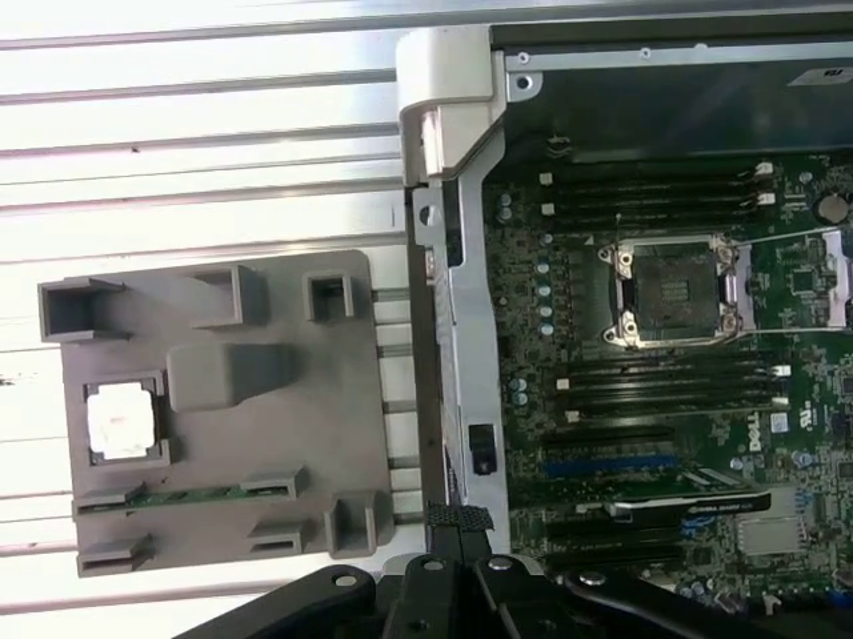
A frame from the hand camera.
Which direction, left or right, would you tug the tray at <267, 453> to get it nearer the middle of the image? right
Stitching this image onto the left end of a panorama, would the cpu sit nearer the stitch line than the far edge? no
